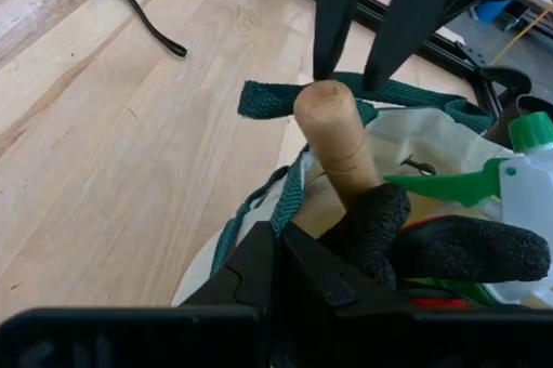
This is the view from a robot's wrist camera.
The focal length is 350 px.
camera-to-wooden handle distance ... 10 centimetres
